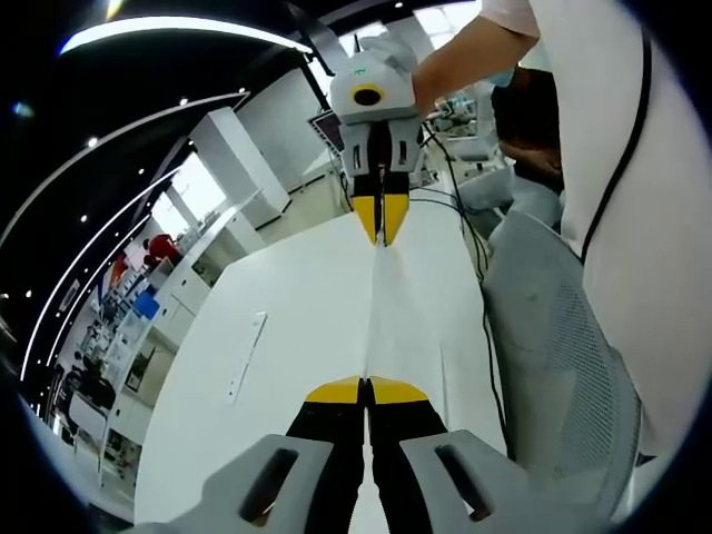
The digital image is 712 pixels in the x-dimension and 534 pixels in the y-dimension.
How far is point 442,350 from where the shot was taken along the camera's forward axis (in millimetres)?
354

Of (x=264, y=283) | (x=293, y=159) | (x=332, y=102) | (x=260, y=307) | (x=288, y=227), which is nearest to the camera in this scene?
(x=332, y=102)

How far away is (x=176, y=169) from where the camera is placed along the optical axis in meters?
4.108

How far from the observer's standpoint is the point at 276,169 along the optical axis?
4653mm

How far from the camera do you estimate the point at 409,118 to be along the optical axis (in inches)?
7.71

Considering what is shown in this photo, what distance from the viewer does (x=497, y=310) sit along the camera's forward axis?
1.109 feet

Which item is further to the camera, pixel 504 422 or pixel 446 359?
pixel 446 359

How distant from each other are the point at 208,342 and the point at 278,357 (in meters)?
0.427

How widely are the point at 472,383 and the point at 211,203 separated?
19.597 feet

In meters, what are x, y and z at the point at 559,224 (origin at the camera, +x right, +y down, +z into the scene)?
(0.777, -0.170, 0.673)

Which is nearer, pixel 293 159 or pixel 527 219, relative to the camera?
pixel 527 219

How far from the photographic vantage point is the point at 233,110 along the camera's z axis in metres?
3.678

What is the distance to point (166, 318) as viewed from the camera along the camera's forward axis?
5.476 ft

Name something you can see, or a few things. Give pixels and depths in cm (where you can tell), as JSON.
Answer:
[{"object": "slim pale strip", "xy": [247, 354], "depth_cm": 56.5}, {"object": "grey mesh chair", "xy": [562, 356]}, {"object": "white table", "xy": [268, 289], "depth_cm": 76.8}, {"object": "clear plastic zip bag", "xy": [376, 306]}]

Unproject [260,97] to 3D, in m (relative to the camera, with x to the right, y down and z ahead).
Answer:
(-2.089, -3.514, 3.593)

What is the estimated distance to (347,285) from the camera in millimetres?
591

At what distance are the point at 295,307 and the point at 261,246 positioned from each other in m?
2.876

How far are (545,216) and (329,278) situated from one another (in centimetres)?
81.1
